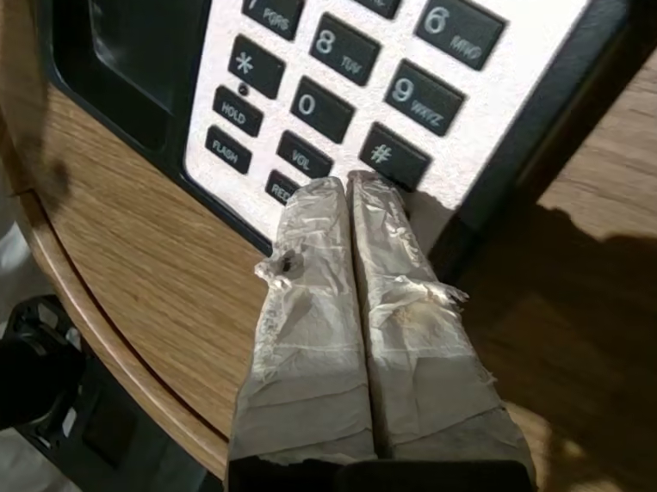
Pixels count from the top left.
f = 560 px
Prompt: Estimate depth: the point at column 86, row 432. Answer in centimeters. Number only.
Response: 54

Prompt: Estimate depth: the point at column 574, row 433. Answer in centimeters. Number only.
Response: 17

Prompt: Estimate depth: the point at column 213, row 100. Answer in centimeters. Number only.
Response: 14

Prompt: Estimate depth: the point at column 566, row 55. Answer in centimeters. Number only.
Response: 10

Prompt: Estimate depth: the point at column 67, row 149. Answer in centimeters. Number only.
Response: 22

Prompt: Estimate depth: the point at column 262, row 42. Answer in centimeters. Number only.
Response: 12

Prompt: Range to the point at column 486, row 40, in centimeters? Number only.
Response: 10

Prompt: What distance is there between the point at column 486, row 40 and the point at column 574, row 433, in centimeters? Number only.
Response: 12

